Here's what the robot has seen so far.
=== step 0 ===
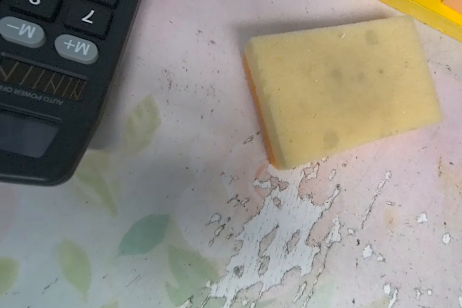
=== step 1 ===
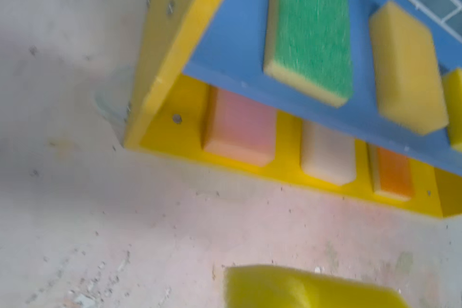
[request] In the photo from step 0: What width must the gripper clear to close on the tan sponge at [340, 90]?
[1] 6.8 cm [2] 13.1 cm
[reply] [1] 6.8 cm
